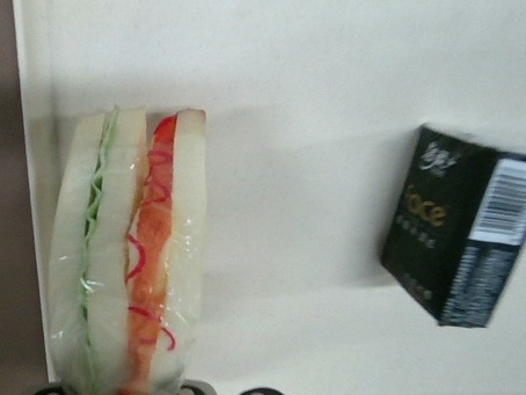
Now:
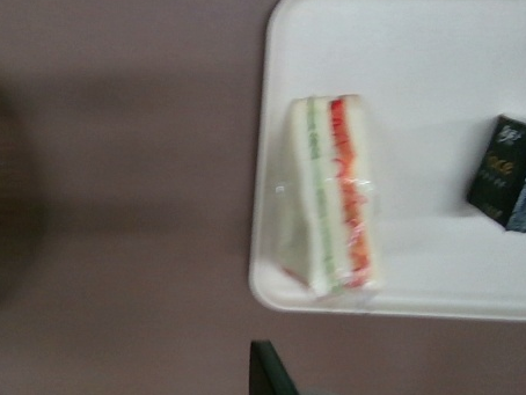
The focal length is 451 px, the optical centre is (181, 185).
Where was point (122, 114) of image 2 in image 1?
out of view
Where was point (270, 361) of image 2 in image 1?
on the gripper
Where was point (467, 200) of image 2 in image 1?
[380, 263]
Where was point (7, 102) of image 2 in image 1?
out of view
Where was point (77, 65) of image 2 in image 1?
out of view
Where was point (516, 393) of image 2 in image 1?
out of view
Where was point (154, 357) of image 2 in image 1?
out of view
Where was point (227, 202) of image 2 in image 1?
out of view
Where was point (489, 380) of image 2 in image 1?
out of view
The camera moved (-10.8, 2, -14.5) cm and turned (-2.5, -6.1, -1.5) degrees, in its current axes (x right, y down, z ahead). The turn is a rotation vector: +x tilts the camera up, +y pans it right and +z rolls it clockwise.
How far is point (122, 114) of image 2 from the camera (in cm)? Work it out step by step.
Match in image 1: out of view, so can't triangulate
Depth by eye ≈ 36.2 cm
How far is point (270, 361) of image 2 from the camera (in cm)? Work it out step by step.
Match in image 1: it moves with the camera, so can't triangulate
Depth by eye ≈ 13.2 cm
